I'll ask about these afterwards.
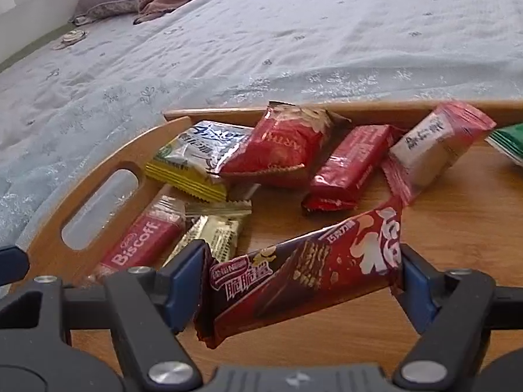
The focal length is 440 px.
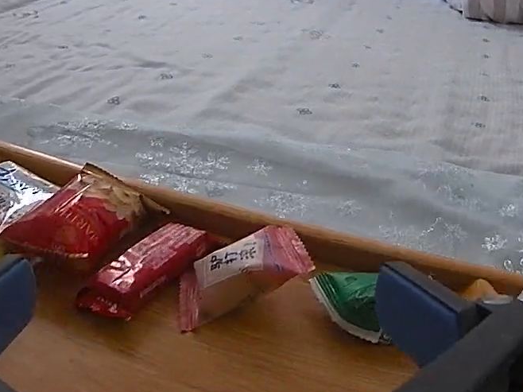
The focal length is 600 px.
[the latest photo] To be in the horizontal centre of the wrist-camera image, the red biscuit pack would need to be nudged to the right.
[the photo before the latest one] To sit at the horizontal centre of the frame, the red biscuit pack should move left.
